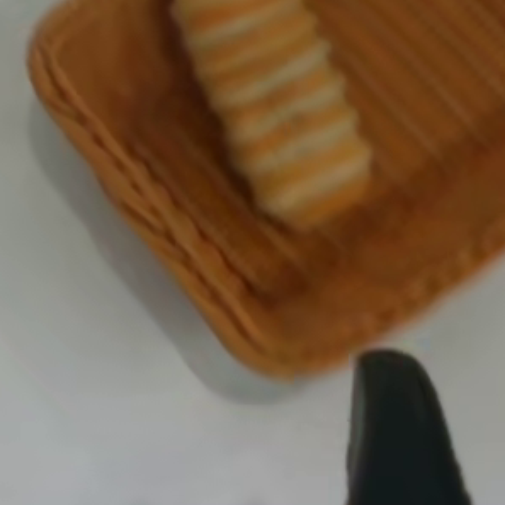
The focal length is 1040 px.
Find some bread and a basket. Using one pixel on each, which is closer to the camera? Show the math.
Bread: at (267, 72), depth ≈ 47.1 cm
Basket: at (135, 135), depth ≈ 54.0 cm
Depths: 47.1 < 54.0
Answer: bread
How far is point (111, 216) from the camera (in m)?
0.528
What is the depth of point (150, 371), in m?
0.504
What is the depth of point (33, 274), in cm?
51.7
